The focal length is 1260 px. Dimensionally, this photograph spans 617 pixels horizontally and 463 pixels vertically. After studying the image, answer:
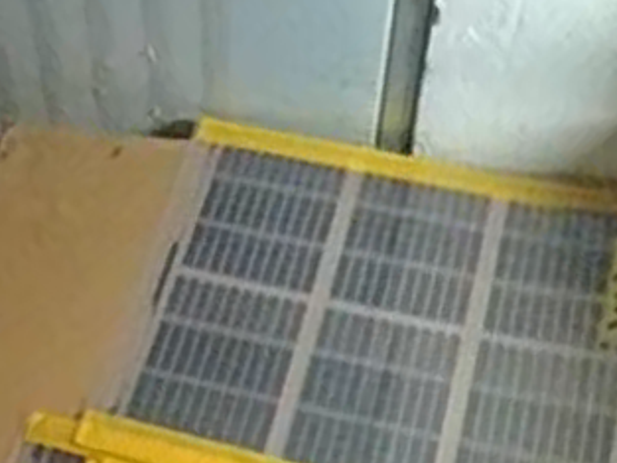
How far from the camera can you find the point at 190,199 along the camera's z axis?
1082mm

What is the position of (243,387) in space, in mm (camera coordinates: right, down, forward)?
(-51, 123, 986)

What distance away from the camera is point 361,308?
1035 millimetres

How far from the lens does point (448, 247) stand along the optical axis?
3.507 ft

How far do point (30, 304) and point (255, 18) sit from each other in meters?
0.31

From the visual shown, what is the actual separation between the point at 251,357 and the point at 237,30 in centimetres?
28.7

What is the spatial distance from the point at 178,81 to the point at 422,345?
32.7 cm

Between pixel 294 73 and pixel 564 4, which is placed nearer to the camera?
pixel 564 4

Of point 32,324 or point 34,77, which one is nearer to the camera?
point 32,324

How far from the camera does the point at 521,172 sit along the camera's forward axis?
3.656 ft

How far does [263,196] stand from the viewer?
1.09m

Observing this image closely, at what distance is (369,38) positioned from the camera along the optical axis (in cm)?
107.3

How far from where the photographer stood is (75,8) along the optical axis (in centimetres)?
108.7

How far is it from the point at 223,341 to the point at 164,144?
0.692 ft

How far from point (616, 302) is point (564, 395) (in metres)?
0.09

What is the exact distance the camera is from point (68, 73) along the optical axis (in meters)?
1.14

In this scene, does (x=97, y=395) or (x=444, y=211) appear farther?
(x=444, y=211)

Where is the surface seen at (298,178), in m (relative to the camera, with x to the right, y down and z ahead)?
(-0.009, -0.045, 1.108)

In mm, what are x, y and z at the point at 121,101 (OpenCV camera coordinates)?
(-169, -116, 1144)

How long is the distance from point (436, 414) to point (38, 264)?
346 mm

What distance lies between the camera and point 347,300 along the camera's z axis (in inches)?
40.90
